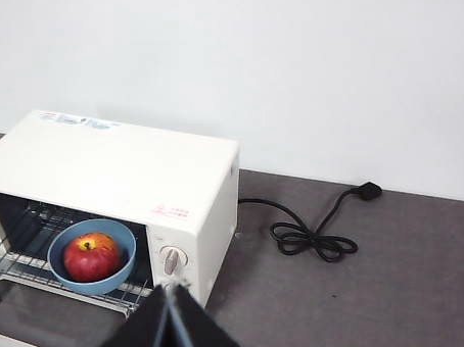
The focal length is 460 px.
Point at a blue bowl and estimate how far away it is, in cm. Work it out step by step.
Pixel: (118, 231)
Edges: (47, 256), (134, 256)
Size in the image = 134 - 47 = 87 px
Actual size ≈ 11.5 cm
Depth = focal length × actual size / size in the image = 460 × 11.5 / 87 = 60.8 cm
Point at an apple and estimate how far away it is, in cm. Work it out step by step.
Pixel: (91, 256)
Edges: (66, 270), (116, 245)
Size in the image = √((116 - 66)² + (270 - 245)²) = 56 px
Actual size ≈ 7.4 cm
Depth = focal length × actual size / size in the image = 460 × 7.4 / 56 = 60.8 cm
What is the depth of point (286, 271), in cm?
75.3
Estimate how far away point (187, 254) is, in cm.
57.2
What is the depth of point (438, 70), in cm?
71.7
